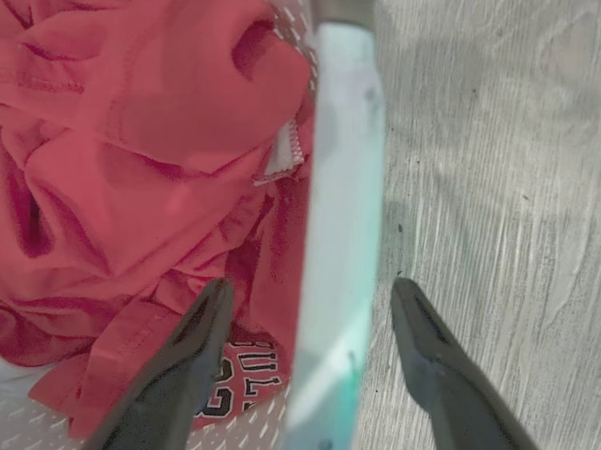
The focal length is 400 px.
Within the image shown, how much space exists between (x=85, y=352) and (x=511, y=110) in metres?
0.267

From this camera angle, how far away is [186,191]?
159mm

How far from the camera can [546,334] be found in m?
0.227

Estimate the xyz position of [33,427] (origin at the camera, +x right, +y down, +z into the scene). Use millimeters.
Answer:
(-147, 111, 213)

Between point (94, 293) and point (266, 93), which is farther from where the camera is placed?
point (94, 293)

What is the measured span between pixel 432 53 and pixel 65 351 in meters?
0.256

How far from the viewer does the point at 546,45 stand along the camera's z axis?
204 millimetres

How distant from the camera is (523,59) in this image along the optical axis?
0.207 metres

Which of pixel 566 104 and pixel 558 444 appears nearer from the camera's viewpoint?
pixel 566 104

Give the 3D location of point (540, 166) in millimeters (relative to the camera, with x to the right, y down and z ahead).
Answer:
(132, -32, 214)

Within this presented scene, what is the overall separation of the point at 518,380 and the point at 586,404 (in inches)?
1.67

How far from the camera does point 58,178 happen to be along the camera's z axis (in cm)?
15.8

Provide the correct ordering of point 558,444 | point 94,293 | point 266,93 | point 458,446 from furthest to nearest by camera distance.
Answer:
point 558,444
point 94,293
point 266,93
point 458,446

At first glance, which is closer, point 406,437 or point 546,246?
point 546,246

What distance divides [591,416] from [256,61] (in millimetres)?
271

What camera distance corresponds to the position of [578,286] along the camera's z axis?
220 millimetres

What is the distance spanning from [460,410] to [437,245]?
0.552 feet

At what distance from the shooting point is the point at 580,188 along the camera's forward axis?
212 millimetres

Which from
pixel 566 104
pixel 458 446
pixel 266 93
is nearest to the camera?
pixel 458 446

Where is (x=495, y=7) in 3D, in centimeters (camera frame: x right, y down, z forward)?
(10.4, -11.6, 20.6)

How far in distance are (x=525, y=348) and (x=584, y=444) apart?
0.072 meters

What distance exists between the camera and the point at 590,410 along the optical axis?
0.748 ft

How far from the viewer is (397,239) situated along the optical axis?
9.22 inches
